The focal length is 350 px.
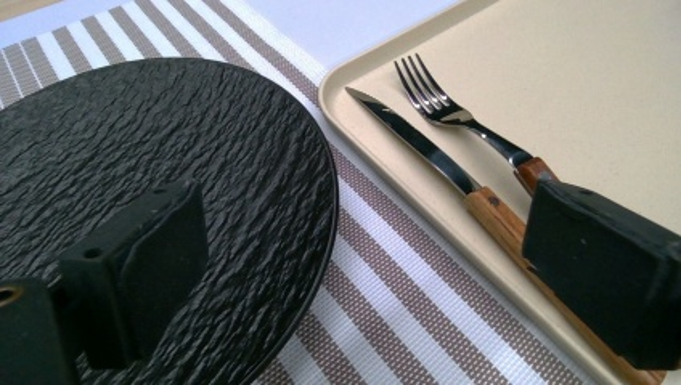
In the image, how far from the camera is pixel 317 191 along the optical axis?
166mm

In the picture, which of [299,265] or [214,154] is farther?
[214,154]

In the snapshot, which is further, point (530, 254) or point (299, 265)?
point (299, 265)

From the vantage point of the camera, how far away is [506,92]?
0.224m

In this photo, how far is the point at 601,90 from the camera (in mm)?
226

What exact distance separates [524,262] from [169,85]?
0.216 meters

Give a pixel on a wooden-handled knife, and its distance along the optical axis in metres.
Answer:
(418, 148), 0.191 metres

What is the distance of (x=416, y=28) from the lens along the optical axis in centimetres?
24.4

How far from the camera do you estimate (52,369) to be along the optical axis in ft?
0.156

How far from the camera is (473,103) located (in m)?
0.219

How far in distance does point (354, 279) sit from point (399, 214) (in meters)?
0.042

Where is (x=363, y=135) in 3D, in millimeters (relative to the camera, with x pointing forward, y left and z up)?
(205, -14, 34)

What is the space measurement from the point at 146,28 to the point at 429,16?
0.218 meters

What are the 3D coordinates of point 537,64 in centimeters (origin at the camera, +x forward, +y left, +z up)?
(23.9, -13.6, 8.8)

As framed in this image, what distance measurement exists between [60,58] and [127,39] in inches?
1.89

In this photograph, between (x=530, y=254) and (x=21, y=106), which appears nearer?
(x=530, y=254)

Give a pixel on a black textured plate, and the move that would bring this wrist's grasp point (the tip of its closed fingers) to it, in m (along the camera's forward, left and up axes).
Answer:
[163, 161], offset (0.077, 0.107, 0.025)

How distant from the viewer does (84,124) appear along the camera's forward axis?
0.199m

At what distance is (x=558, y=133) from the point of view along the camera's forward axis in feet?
0.676
